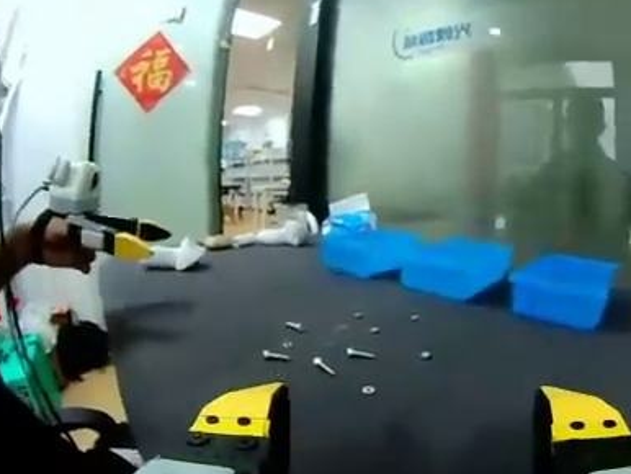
Depth reading at the spot at (x=301, y=18)? In m, please.

About 1.071 m.

How far does the spot at (x=138, y=206) lie from the point of view of this shot? In m, please.

About 1.700 m.

Is the spot at (x=528, y=286) more in the foreground than the spot at (x=566, y=107)? Yes or no?

Yes.

Where along the depth axis is the spot at (x=321, y=340), counting from the camera? In m, please.

Approximately 0.350 m.

Find the depth of the spot at (x=317, y=2). In m, please.

1.000 m or so.

In this picture, how far from the camera is the spot at (x=232, y=268)? In m, please.

Maybe 0.641 m.

